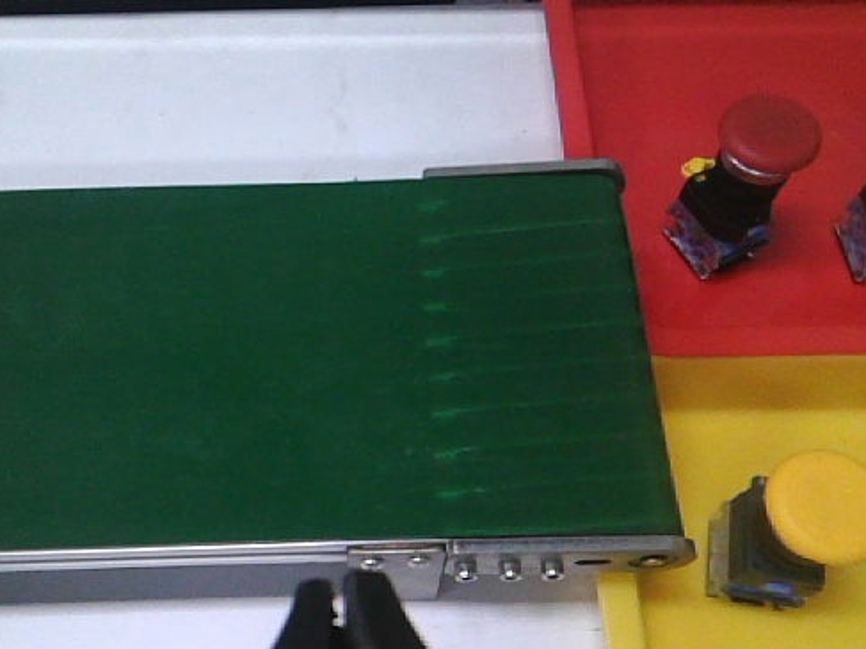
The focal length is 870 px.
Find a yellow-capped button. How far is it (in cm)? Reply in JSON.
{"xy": [827, 505], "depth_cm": 27.7}
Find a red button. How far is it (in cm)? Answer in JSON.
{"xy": [767, 132], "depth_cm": 34.1}
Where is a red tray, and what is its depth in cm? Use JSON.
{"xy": [649, 72], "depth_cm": 45.9}
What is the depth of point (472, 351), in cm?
31.7
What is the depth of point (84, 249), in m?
0.34
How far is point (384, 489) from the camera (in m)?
0.29
